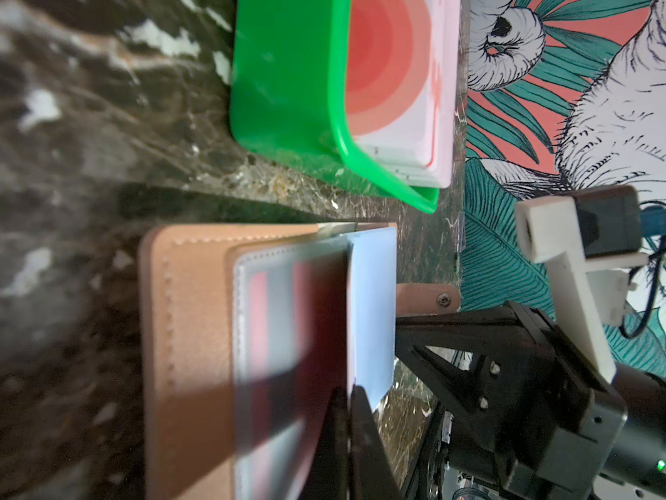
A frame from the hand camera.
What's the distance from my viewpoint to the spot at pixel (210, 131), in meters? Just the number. 0.073
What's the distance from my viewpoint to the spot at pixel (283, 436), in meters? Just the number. 0.084
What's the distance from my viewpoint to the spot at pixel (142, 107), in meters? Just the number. 0.060
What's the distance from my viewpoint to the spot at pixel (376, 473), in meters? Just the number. 0.062
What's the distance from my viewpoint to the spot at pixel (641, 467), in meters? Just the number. 0.120
